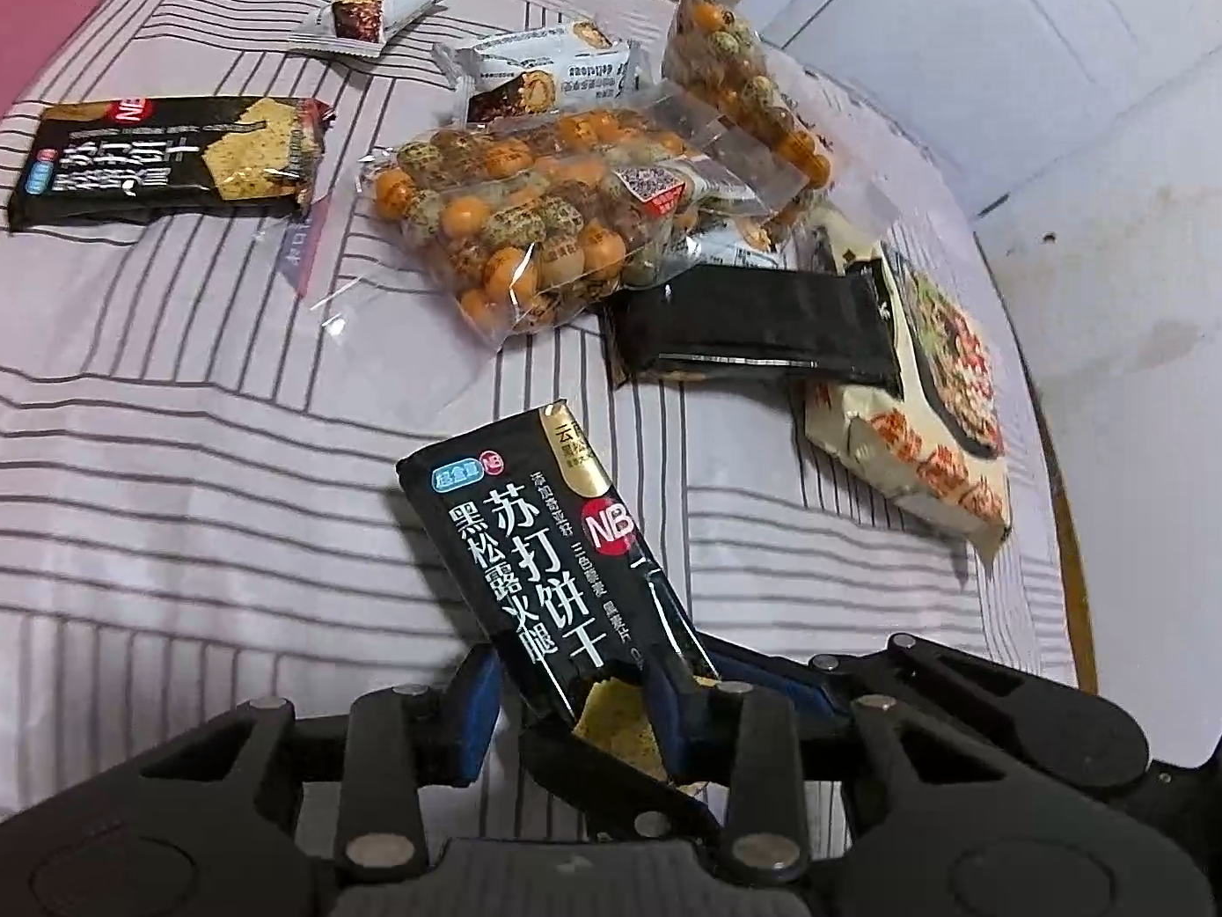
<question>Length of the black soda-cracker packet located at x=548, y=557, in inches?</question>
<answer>Looks like 2.8 inches.</answer>
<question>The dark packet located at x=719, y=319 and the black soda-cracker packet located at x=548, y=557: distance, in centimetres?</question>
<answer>My estimate is 12.8 centimetres.</answer>
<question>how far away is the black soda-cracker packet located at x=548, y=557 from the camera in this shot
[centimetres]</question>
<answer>16.0 centimetres.</answer>
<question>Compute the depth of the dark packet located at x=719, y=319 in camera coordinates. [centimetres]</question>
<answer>It's 23.5 centimetres away.</answer>
